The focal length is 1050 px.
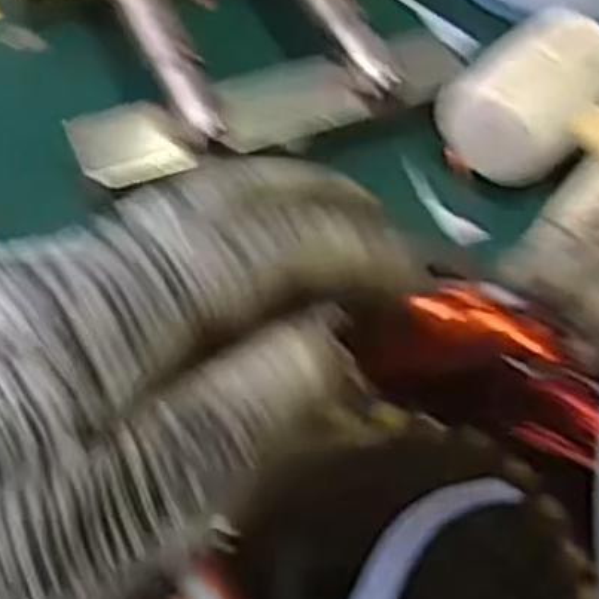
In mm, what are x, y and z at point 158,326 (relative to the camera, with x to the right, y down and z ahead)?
(-26, 5, 192)

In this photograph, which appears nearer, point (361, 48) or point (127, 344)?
point (127, 344)

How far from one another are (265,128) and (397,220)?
76mm

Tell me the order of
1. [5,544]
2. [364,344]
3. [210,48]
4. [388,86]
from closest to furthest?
[5,544] < [364,344] < [388,86] < [210,48]

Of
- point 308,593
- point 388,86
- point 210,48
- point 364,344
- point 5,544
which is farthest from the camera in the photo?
point 210,48

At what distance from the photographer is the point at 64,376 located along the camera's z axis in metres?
0.184

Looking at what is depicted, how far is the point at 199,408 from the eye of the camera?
18.9cm

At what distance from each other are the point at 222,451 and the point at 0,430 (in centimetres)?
3.8

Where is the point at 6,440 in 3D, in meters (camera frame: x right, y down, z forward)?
(-0.049, 0.024, 0.177)

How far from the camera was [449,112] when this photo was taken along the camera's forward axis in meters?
0.506

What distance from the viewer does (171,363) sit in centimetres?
19.3

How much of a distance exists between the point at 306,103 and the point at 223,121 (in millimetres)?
43

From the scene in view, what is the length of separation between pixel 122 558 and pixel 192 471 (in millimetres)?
18

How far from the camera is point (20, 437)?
177 millimetres

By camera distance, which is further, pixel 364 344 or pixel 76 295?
pixel 364 344

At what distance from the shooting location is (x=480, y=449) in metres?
0.274

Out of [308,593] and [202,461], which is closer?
[202,461]

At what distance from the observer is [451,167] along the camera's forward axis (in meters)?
0.513

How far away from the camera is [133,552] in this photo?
178mm

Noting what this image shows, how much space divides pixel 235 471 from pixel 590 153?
1.187 feet

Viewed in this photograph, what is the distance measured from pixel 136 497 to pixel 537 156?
1.168ft

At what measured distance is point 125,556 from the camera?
0.585 feet

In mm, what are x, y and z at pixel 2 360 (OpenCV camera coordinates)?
(-52, 11, 183)
